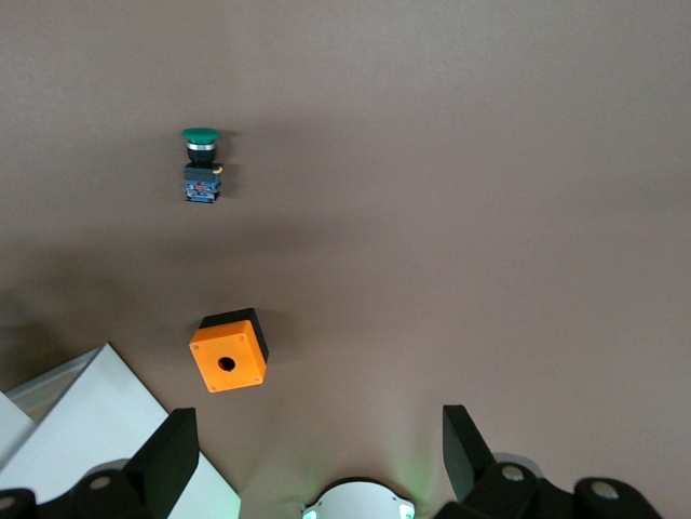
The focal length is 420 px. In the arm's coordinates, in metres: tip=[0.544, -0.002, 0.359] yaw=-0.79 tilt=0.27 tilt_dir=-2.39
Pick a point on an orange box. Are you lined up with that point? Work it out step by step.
Orange box: at (229, 348)
Spot straight below the gripper: (336, 195)
Offset right in the picture ≈ -0.134 m
Offset up in the picture ≈ -0.174 m
Picture right, in the arm's axes = (cos(yaw), sin(yaw)) = (cos(-0.79), sin(-0.79)) = (0.704, -0.710)
Picture up, in the arm's axes = (-sin(yaw), cos(yaw)) = (0.710, 0.704)
Move = offset right · picture right + offset up · picture up = -0.134 · (0.704, -0.710) + (-0.174) · (0.710, 0.704) = (-0.218, -0.027) m
Goal = tip + move = (0.544, -0.002) + (-0.218, -0.027) = (0.326, -0.029) m
Distance to move = √((-0.218)² + (-0.027)²) = 0.220 m
Lined up (within 0.02 m)? 0.220 ≥ 0.02, so no
